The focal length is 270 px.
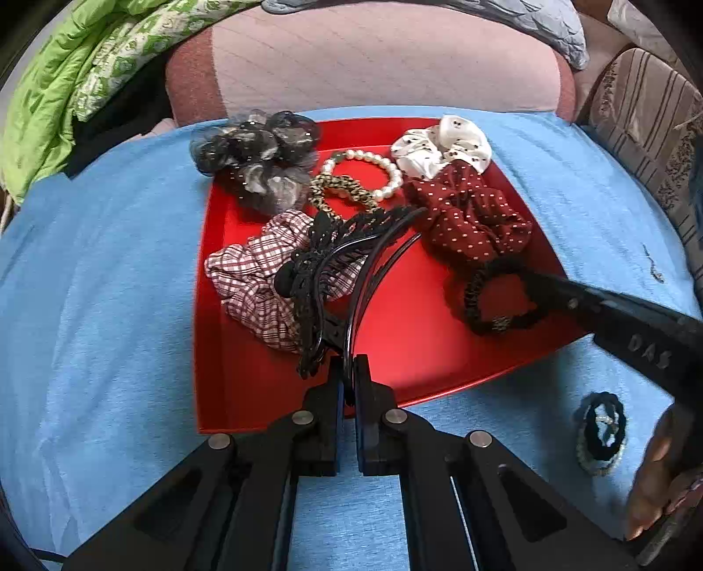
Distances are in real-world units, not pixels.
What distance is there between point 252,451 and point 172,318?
5.38 inches

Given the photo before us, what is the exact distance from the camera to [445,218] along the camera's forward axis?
0.166 m

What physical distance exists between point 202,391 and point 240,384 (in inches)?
1.16

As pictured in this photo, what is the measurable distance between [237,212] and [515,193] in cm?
22.5

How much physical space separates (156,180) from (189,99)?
0.161m

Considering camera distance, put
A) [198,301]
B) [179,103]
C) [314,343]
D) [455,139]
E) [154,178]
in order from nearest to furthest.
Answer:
[314,343] → [198,301] → [455,139] → [154,178] → [179,103]

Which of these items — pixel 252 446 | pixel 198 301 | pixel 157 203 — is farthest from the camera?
pixel 157 203

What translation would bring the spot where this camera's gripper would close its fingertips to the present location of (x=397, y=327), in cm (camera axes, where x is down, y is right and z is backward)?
(-1.4, 2.9, -2.9)

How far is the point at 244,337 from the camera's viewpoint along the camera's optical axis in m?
0.153

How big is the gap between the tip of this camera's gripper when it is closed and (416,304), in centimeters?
6.2

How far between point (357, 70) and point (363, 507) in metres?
0.465

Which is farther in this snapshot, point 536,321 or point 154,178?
point 154,178

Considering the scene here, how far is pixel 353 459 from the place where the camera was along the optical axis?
0.126 m

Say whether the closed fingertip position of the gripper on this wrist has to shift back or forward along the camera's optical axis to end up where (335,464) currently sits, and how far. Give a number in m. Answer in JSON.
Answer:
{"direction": "back", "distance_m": 0.065}

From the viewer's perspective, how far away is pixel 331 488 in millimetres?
117

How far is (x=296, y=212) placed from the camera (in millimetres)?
166

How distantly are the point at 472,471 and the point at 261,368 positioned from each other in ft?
0.404

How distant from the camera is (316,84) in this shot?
0.968 ft

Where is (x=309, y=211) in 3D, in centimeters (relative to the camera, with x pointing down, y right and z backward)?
(-6.0, -3.0, -19.2)

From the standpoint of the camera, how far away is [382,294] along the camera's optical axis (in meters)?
0.169

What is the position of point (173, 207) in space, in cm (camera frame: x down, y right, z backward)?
(-8.2, -17.0, -21.1)

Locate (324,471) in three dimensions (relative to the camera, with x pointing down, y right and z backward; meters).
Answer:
(0.051, -0.007, -0.065)

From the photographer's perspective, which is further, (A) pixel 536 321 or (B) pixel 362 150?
(B) pixel 362 150

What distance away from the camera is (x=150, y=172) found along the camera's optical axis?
240 millimetres

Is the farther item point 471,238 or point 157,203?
point 157,203

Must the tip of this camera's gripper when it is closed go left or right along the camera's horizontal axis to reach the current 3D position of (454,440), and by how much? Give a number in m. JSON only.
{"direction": "right", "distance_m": 0.032}

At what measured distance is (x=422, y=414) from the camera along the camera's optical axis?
0.137 metres
